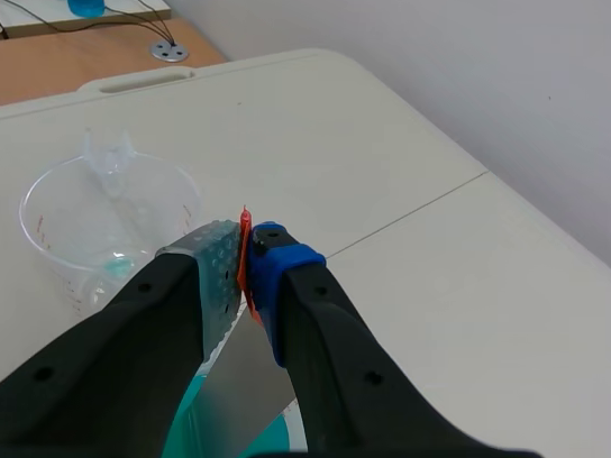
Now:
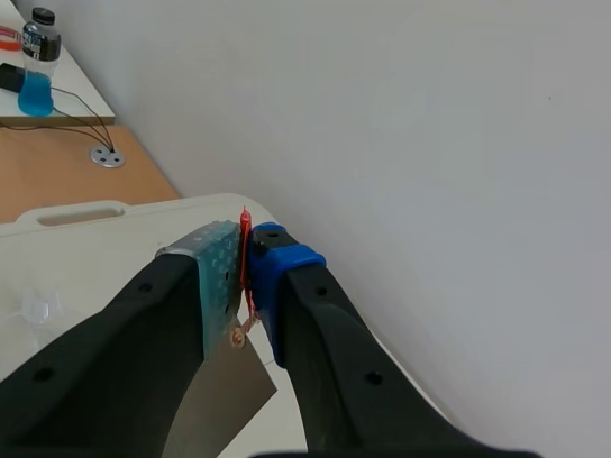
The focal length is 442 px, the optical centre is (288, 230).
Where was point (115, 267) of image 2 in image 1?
[191, 131]
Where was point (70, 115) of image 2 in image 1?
[124, 12]
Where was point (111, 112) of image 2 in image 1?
[166, 5]
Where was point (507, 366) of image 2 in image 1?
out of view
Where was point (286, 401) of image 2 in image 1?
[418, 266]
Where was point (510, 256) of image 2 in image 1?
out of view
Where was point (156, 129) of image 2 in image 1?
[216, 11]
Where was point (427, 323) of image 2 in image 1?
[580, 173]
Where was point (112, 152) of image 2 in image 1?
[174, 45]
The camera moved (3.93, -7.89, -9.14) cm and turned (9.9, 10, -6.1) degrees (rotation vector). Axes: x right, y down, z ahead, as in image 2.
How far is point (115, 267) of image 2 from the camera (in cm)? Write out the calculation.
Same point in image 1: (191, 131)
Lens distortion: small
With the camera's turn undone = (191, 131) rotated by (-9.9, -10, 6.1) degrees = (117, 192)
Shift in y = 192 - 267 = -75 px
Pixels from centre = 192 - 230 = -38 px
Depth = (focal length × move down - pixels from centre × move ahead) / shift = (442 × (-7.89) - (-38) × (-9.14)) / (-75) = (-3487.38 - 347.32) / (-75) = -3834.7 / (-75) = 51.1 cm
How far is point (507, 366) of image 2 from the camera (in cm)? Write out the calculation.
Same point in image 1: out of view, so can't triangulate
Depth ≈ 56.4 cm
